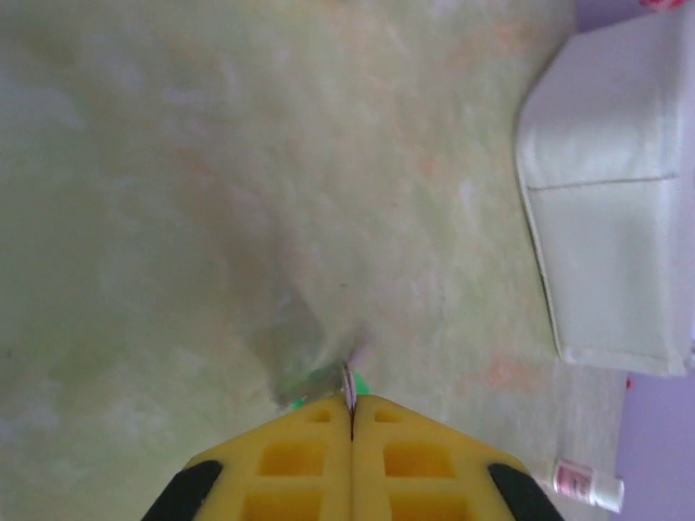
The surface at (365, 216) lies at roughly 17 cm from the camera.
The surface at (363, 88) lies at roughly 17 cm from the camera.
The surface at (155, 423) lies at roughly 11 cm from the camera.
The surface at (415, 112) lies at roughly 20 cm from the camera.
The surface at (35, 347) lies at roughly 9 cm from the camera.
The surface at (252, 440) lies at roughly 7 cm from the camera.
